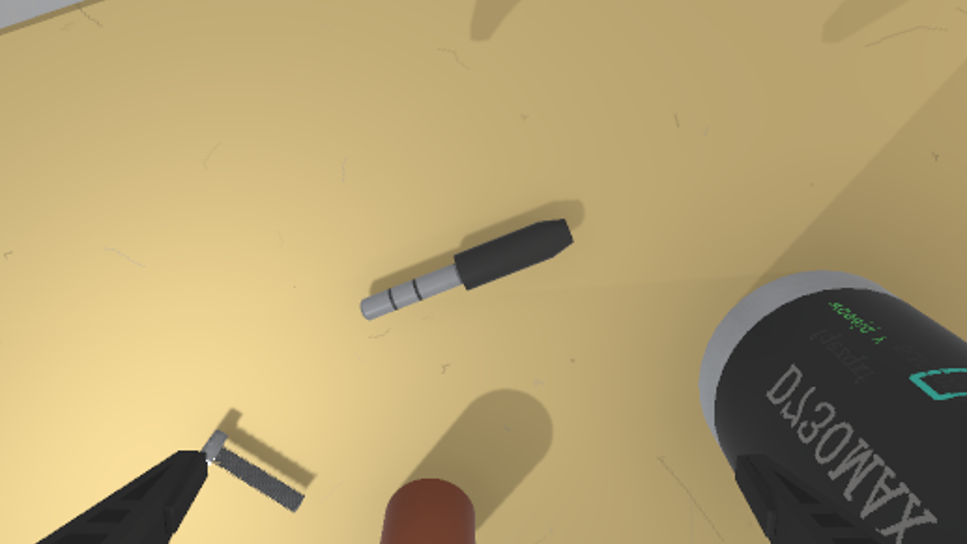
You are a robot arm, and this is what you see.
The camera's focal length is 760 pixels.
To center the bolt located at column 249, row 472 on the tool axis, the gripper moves 2.6 inches to the left and 2.4 inches down.
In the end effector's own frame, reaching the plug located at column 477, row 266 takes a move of 0.0 inches to the right, 0.1 inches up and 3.5 inches forward.
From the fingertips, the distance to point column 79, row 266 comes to 5.9 inches.
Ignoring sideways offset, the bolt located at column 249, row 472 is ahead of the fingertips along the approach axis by 3.5 inches.
